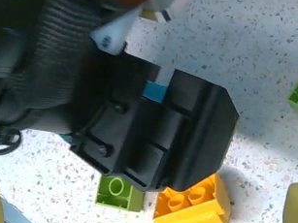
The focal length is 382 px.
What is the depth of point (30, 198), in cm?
36.0
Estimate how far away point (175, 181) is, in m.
0.20
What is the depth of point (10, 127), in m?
0.17
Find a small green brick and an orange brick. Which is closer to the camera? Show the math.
Small green brick: at (118, 193), depth ≈ 29.6 cm
Orange brick: at (192, 205), depth ≈ 24.7 cm
Depths: 24.7 < 29.6
Closer to the camera: orange brick
